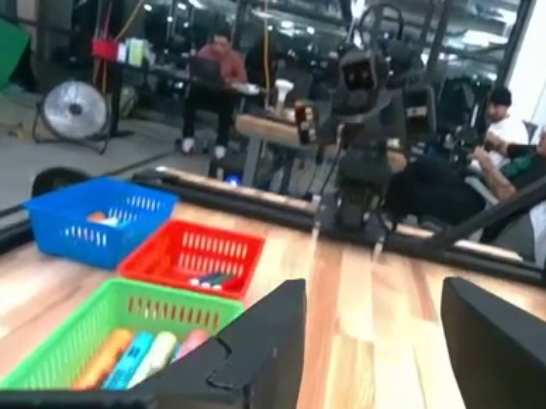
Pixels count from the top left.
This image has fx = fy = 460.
Relative to the camera, pixel <246, 37> sits at a depth of fourteen feet.
The z-distance from the camera to pixel <76, 115> is fourteen feet.
Pixel <40, 122> is at a depth of fifteen feet.
The estimated depth of pixel <200, 24> from the camera is fifteen feet.
